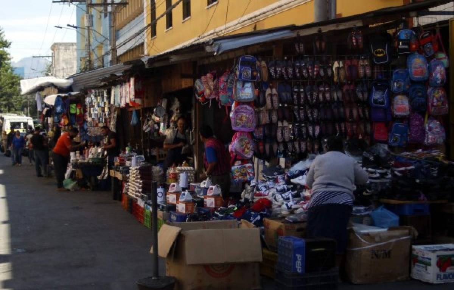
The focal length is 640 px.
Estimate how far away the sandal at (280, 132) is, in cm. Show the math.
Edge pixels: (279, 120), (280, 142)
True span ≈ 33.9 cm
Apparent span = √((280 − 279)² + (142 − 120)²) = 22 px
Distance = focal length × true span ÷ apparent span = 640 × 33.9 ÷ 22 = 986.2 cm
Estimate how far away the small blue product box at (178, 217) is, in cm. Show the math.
Edge pixels: (169, 217), (187, 217)
True span ≈ 28.1 cm
Apparent span = 187 − 169 = 18 px
Distance = focal length × true span ÷ apparent span = 640 × 28.1 ÷ 18 = 999.1 cm
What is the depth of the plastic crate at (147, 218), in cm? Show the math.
Edge pixels: (147, 209), (147, 227)
True span ≈ 35.1 cm
Apparent span = 227 − 209 = 18 px
Distance = focal length × true span ÷ apparent span = 640 × 35.1 ÷ 18 = 1248.0 cm
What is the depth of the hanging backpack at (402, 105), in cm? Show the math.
Edge pixels: (401, 94), (401, 116)
True span ≈ 34.3 cm
Apparent span = 116 − 94 = 22 px
Distance = focal length × true span ÷ apparent span = 640 × 34.3 ÷ 22 = 997.8 cm
